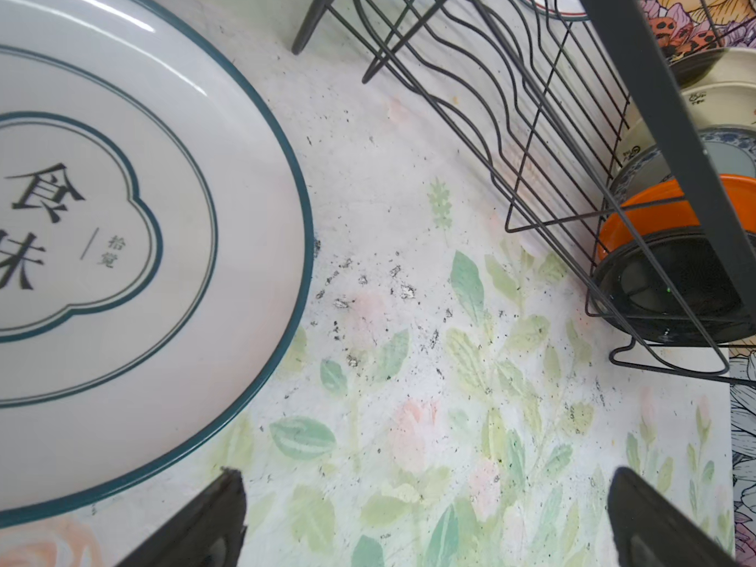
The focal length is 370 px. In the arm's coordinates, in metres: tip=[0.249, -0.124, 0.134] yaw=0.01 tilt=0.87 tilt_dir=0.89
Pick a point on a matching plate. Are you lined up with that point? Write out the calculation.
Matching plate: at (86, 221)
Spot straight below the gripper: (281, 422)
Offset right in the picture ~ -0.081 m
Offset up in the picture ~ 0.078 m
Picture right, in the arm's axes = (cos(yaw), sin(yaw)) = (cos(0.01), sin(0.01)) = (1.000, 0.010)
Picture up, in the arm's axes = (-sin(yaw), cos(yaw)) = (-0.010, 1.000)
Move = offset right * picture right + offset up * picture up = -0.081 * (1.000, 0.010) + 0.078 * (-0.010, 1.000) = (-0.082, 0.077) m
Goal = tip + move = (0.249, -0.124) + (-0.082, 0.077) = (0.167, -0.047) m
Distance to move = sqrt((-0.082)**2 + 0.077**2) = 0.112 m
Lined up (within 0.02 m)? 0.112 >= 0.02, so no
